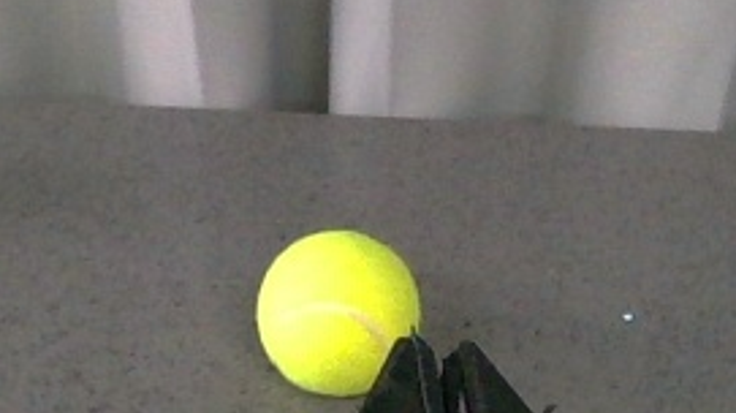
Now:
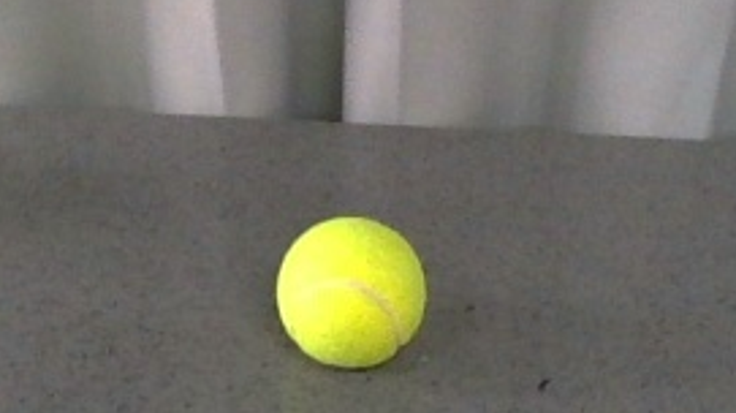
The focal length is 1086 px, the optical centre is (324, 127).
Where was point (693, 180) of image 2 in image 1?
[704, 177]
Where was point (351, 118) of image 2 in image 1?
[339, 108]
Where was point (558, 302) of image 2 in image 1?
[562, 317]
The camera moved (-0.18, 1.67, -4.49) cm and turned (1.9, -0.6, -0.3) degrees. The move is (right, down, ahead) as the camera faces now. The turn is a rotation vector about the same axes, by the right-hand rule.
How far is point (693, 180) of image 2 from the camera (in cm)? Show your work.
Match in image 1: (704, 177)
Lens distortion: small
Without the rotation = (704, 177) rotated by (-1.9, 0.6, 0.3) degrees = (717, 215)
Shift in y = 215 - 180 = 35 px
Pixels from centre = 215 - 127 = 88 px
Depth = (focal length * move down - pixels from centre * move ahead) / shift = (1086 * 1.67 - 88 * (-4.49)) / 35 = (1813.62 - (-395.12)) / 35 = 2208.74 / 35 = 63.1 cm
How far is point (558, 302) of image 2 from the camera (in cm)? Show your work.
Match in image 1: (562, 317)
Lens distortion: small
Without the rotation = (562, 317) rotated by (-1.9, 0.6, 0.3) degrees = (574, 356)
Shift in y = 356 - 302 = 54 px
Pixels from centre = 356 - 127 = 229 px
Depth = (focal length * move down - pixels from centre * move ahead) / shift = (1086 * 1.67 - 229 * (-4.49)) / 54 = (1813.62 - (-1028.21)) / 54 = 2841.83 / 54 = 52.6 cm
